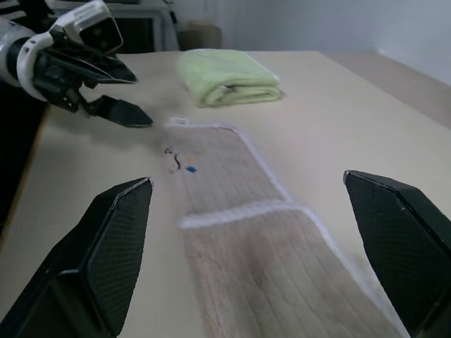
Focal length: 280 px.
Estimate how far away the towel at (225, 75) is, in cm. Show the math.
Physical span ≈ 14.4 cm
Opposite edges: (182, 79), (270, 72)
Span in pixels = √((270 - 182)² + (79 - 72)²) = 88 px
Depth = focal length · physical span / span in pixels = 280 · 14.4 / 88 = 45.8 cm
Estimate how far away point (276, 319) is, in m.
0.19
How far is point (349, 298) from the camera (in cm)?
20.5
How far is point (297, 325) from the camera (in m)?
0.19
